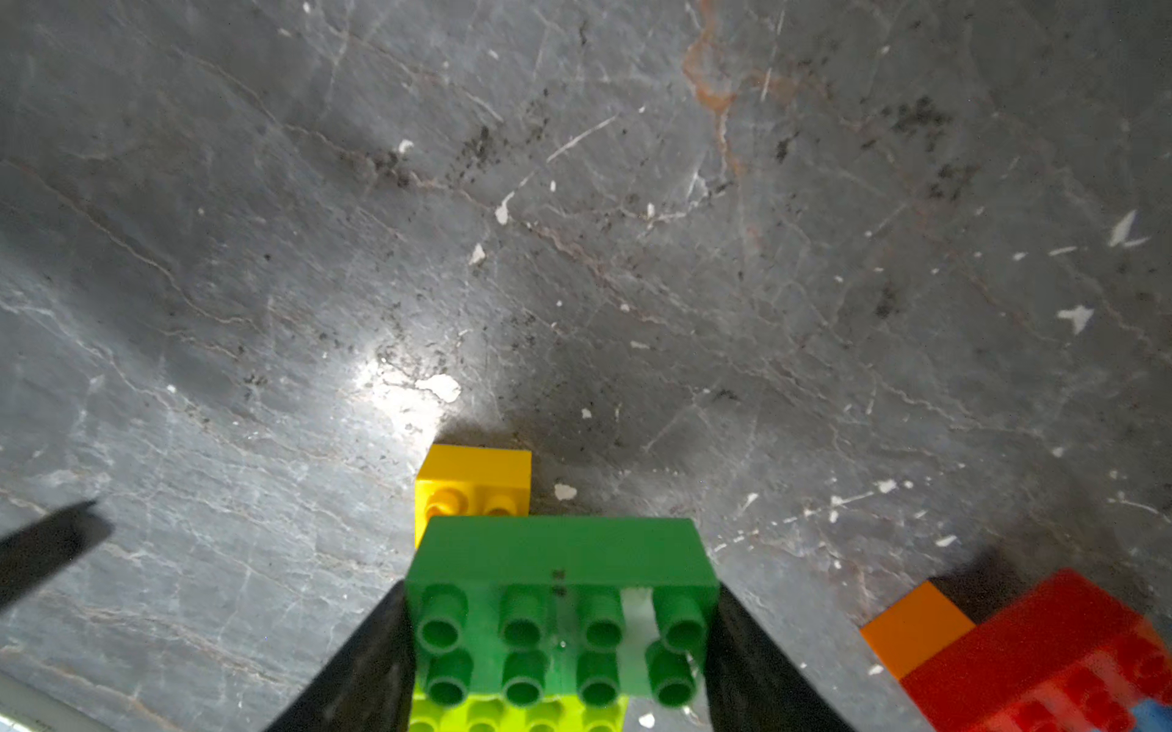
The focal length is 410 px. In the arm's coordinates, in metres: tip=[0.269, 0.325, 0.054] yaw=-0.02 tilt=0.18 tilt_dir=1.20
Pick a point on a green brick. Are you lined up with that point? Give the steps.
Green brick: at (555, 606)
Spot straight below the gripper: (569, 601)
Gap right in the picture ≈ -0.003 m
Gap up in the picture ≈ 0.004 m
Picture right, in the arm's axes = (cos(yaw), sin(yaw)) = (cos(-0.02), sin(-0.02)) = (1.000, -0.020)
Picture up, in the arm's axes = (-sin(yaw), cos(yaw)) = (0.020, 1.000)
Move = gap right × picture right + gap up × picture up = -0.003 × (1.000, -0.020) + 0.004 × (0.020, 1.000) = (-0.003, 0.004) m
Goal = tip + move = (0.269, 0.325) + (-0.003, 0.004) = (0.266, 0.329) m
Distance to move = √((-0.003)² + 0.004²) = 0.005 m
Lined up (within 0.02 m)? 0.005 < 0.02, so yes
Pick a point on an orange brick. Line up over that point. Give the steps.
Orange brick: at (922, 623)
Spot straight below the gripper: (569, 601)
Gap right in the picture ≈ 0.133 m
Gap up in the picture ≈ -0.051 m
Picture right, in the arm's axes = (cos(yaw), sin(yaw)) = (cos(-0.02), sin(-0.02)) = (1.000, -0.020)
Picture up, in the arm's axes = (-sin(yaw), cos(yaw)) = (0.020, 1.000)
Move = gap right × picture right + gap up × picture up = 0.133 × (1.000, -0.020) + (-0.051) × (0.020, 1.000) = (0.132, -0.054) m
Goal = tip + move = (0.269, 0.325) + (0.132, -0.054) = (0.401, 0.271) m
Distance to move = √(0.132² + (-0.054)²) = 0.143 m
Lined up to begin with (within 0.02 m)? 0.143 ≥ 0.02, so no
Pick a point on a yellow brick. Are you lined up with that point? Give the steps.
Yellow brick: at (470, 481)
Spot straight below the gripper: (569, 601)
Gap right in the picture ≈ -0.025 m
Gap up in the picture ≈ 0.014 m
Picture right, in the arm's axes = (cos(yaw), sin(yaw)) = (cos(-0.02), sin(-0.02)) = (1.000, -0.020)
Picture up, in the arm's axes = (-sin(yaw), cos(yaw)) = (0.020, 1.000)
Move = gap right × picture right + gap up × picture up = -0.025 × (1.000, -0.020) + 0.014 × (0.020, 1.000) = (-0.025, 0.015) m
Goal = tip + move = (0.269, 0.325) + (-0.025, 0.015) = (0.244, 0.340) m
Distance to move = √((-0.025)² + 0.015²) = 0.029 m
Lined up (within 0.02 m)? 0.029 ≥ 0.02, so no
